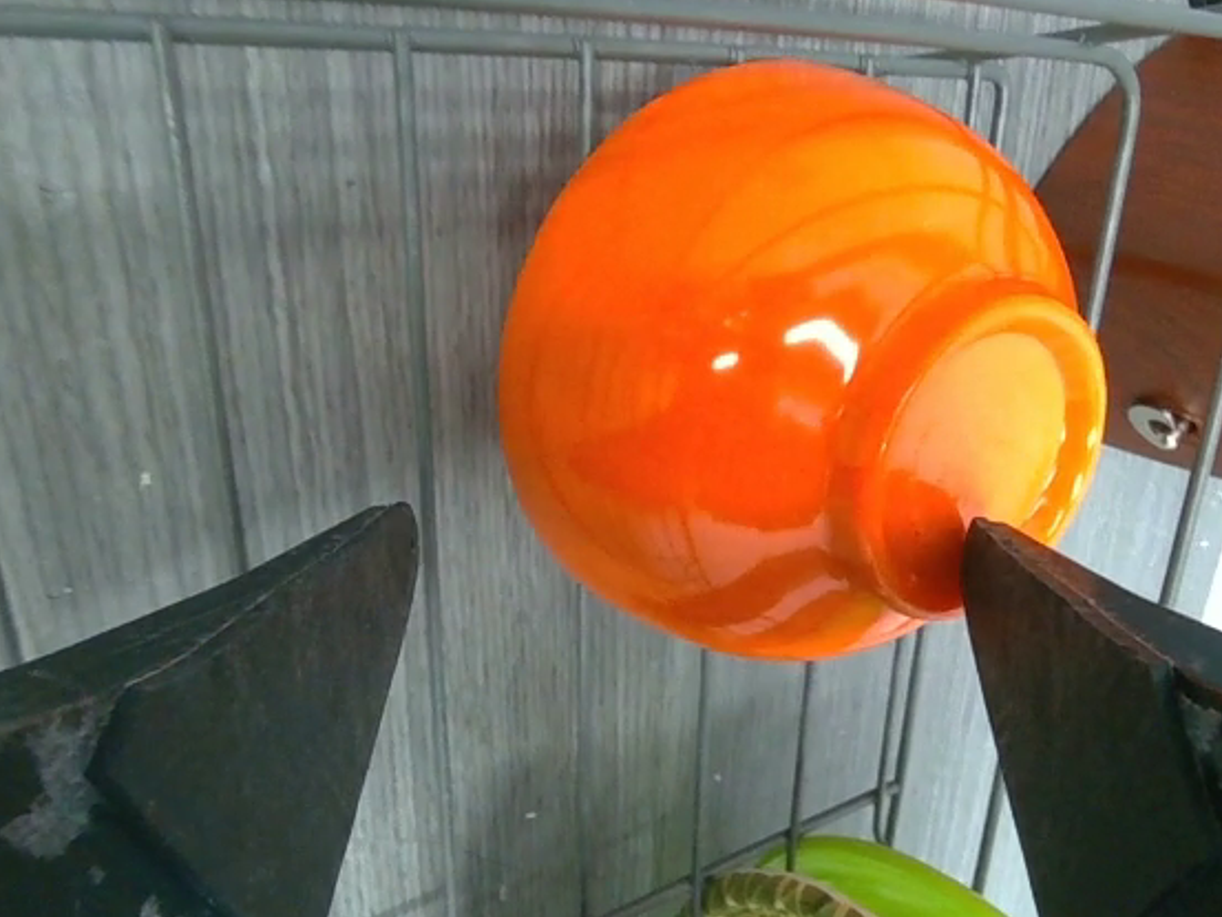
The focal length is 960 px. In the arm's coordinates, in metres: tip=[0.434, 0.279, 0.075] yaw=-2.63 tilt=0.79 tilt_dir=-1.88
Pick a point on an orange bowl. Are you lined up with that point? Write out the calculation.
Orange bowl: pixel (801, 367)
Where the gripper would land, going straight down: (679, 532)
Gap right in the image: about 0.008 m
Gap up in the image: about 0.030 m
Image right, in the arm's axes = (cos(yaw), sin(yaw)) = (cos(-2.63), sin(-2.63)) = (-0.872, -0.490)
Image up, in the arm's axes = (-sin(yaw), cos(yaw)) = (0.490, -0.872)
Move = gap right * image right + gap up * image up = 0.008 * (-0.872, -0.490) + 0.030 * (0.490, -0.872) = (0.008, -0.030) m
Goal = tip + move = (0.434, 0.279) + (0.008, -0.030) = (0.442, 0.249) m
Length of the move = sqrt(0.008^2 + (-0.030)^2) = 0.031 m
Lined up (within 0.02 m)? 0.031 >= 0.02, so no
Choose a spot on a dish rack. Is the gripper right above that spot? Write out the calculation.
Dish rack: pixel (885, 45)
Where the gripper would land, going straight down: (679, 532)
Gap right in the image: about 0.094 m
Gap up in the image: about 0.072 m
Image right, in the arm's axes = (cos(yaw), sin(yaw)) = (cos(-2.63), sin(-2.63)) = (-0.872, -0.490)
Image up, in the arm's axes = (-sin(yaw), cos(yaw)) = (0.490, -0.872)
Move = gap right * image right + gap up * image up = 0.094 * (-0.872, -0.490) + 0.072 * (0.490, -0.872) = (-0.047, -0.109) m
Goal = tip + move = (0.434, 0.279) + (-0.047, -0.109) = (0.387, 0.170) m
Length of the move = sqrt((-0.047)^2 + (-0.109)^2) = 0.119 m
Lined up (within 0.02 m)? 0.119 >= 0.02, so no
